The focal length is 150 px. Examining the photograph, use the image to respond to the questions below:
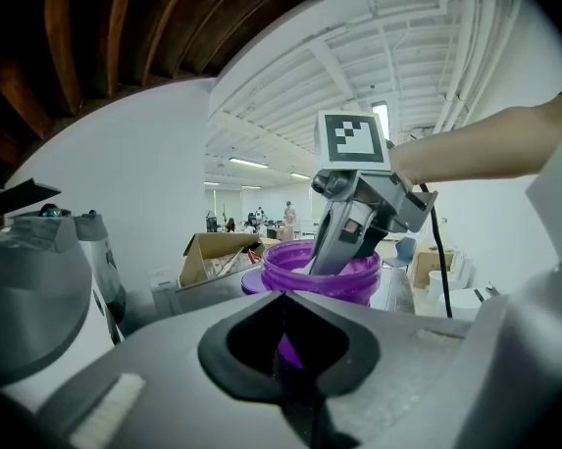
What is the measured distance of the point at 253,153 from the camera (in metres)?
3.52

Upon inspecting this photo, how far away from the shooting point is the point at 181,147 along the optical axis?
104.9 cm

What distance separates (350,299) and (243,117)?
2.70 m

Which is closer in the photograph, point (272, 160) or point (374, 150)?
point (374, 150)

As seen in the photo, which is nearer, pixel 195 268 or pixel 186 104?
pixel 195 268

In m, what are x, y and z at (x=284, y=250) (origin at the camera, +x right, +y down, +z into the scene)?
(0.007, 0.048, 0.267)

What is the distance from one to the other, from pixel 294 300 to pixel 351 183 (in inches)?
4.20

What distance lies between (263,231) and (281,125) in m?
2.92

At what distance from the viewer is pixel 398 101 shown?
129.6cm

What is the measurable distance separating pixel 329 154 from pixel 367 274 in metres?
0.12

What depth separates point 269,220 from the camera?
471.4 centimetres

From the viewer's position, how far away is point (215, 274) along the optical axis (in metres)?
0.82

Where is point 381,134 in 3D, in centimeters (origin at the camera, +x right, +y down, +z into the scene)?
(9.3, -8.2, 10.8)

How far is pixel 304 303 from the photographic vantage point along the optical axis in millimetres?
89

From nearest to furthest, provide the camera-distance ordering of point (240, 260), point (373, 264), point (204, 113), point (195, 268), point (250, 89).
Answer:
point (373, 264) < point (195, 268) < point (240, 260) < point (204, 113) < point (250, 89)

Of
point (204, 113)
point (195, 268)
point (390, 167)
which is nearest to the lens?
point (390, 167)

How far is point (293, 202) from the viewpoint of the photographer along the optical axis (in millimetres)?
4810

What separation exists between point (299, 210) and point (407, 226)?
15.595ft

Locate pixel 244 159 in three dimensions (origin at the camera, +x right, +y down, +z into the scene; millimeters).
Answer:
(-899, -1612, 3403)

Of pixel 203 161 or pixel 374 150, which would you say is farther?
pixel 203 161

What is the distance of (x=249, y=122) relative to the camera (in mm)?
2185

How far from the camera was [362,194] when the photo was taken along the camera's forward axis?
0.12 m

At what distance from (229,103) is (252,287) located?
7.658 ft
